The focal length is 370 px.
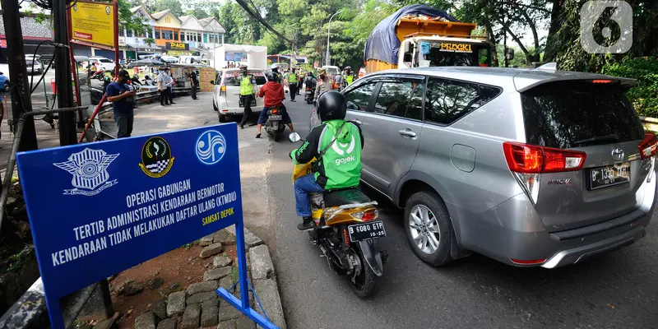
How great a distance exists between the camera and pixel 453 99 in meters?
3.19

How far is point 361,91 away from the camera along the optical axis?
15.6ft

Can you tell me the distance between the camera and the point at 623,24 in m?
8.82

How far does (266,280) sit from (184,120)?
10133 mm

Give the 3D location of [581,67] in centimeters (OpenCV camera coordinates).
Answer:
(665, -255, 975)

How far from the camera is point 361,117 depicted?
4.48 meters

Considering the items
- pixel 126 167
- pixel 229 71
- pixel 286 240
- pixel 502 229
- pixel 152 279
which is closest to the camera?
pixel 126 167

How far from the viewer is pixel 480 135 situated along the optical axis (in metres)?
2.77

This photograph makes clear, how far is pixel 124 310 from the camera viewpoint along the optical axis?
2758 mm

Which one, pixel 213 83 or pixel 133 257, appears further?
pixel 213 83

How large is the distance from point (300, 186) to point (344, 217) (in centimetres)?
61

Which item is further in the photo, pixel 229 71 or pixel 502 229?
pixel 229 71

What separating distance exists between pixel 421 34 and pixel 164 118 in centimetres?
870

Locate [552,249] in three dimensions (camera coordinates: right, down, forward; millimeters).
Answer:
(1555, 593, 2574)

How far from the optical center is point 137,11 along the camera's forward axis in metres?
52.4

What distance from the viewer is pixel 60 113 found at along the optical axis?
441 cm

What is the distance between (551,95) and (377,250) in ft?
5.63

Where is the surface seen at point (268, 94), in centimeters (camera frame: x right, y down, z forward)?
(-144, -168, 882)

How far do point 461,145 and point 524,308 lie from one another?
1.34 m

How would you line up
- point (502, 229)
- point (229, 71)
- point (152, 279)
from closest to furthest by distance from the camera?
point (502, 229) → point (152, 279) → point (229, 71)

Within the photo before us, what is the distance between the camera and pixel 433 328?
2.64 meters

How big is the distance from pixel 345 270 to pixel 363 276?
305mm

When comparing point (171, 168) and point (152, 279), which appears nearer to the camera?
point (171, 168)
